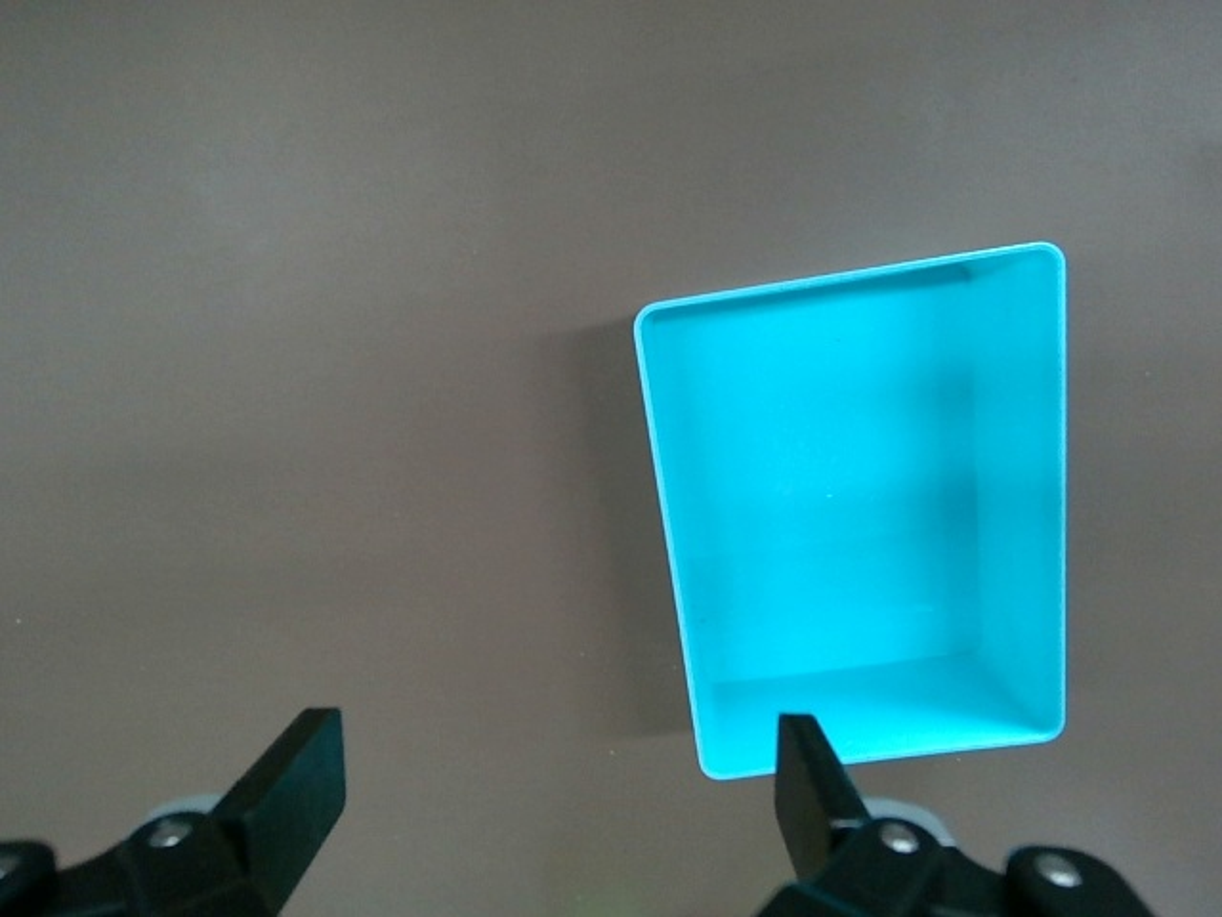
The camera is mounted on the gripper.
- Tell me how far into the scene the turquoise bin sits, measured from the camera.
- 53.2cm
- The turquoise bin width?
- 26.1cm
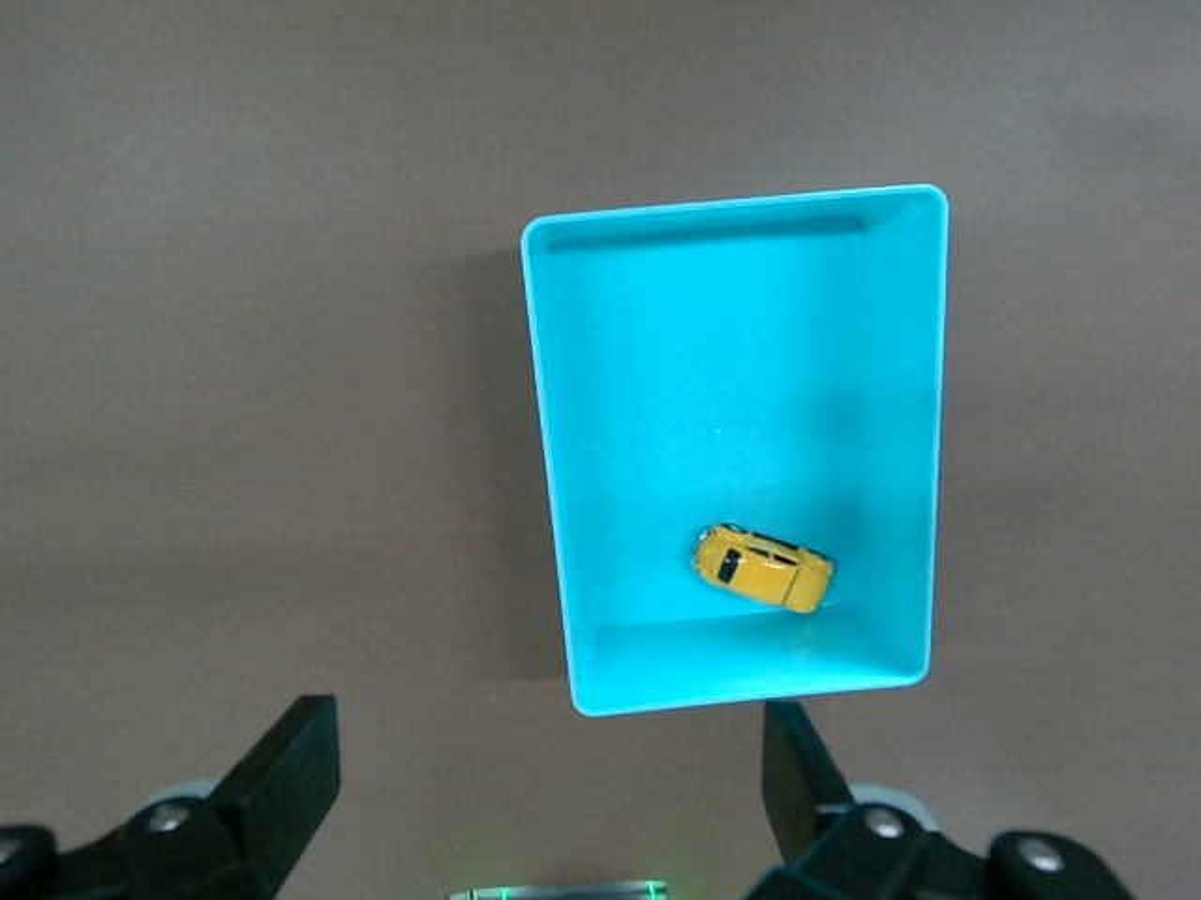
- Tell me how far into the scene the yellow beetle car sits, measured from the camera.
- 53.3cm
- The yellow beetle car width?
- 4.5cm
